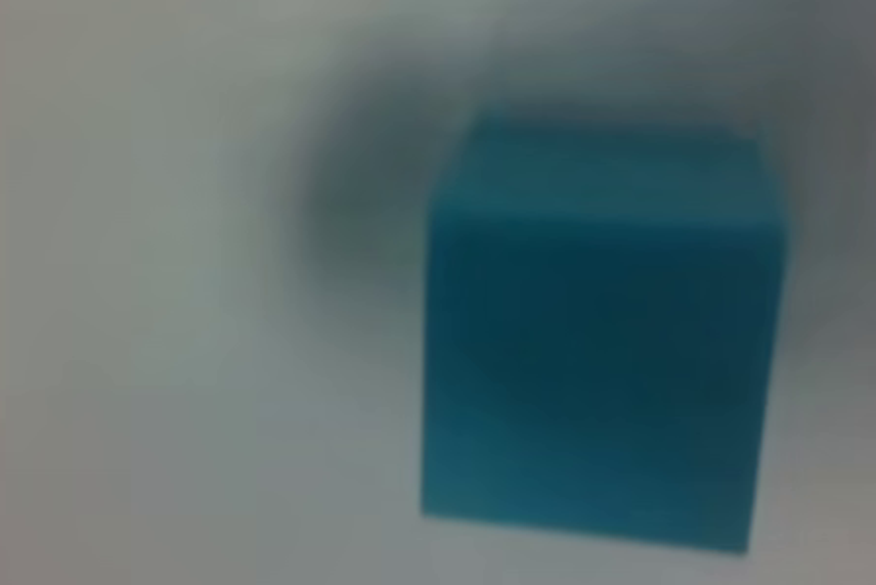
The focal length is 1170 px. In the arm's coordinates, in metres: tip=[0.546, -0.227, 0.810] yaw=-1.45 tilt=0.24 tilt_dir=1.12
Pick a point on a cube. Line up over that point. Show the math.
Cube: at (599, 331)
Going straight down, the gripper lands at: (453, 446)
Gap right in the picture ~ 0.016 m
Gap up in the picture ~ 0.015 m
Picture right, in the arm's axes = (cos(yaw), sin(yaw)) = (cos(-1.45), sin(-1.45)) = (0.121, -0.993)
Picture up, in the arm's axes = (-sin(yaw), cos(yaw)) = (0.993, 0.121)
Move = gap right * picture right + gap up * picture up = 0.016 * (0.121, -0.993) + 0.015 * (0.993, 0.121) = (0.017, -0.014) m
New position = tip + move = (0.546, -0.227) + (0.017, -0.014) = (0.563, -0.241) m
Length of the move = sqrt(0.017**2 + (-0.014)**2) = 0.022 m
Lined up already (within 0.02 m)? 0.022 >= 0.02, so no
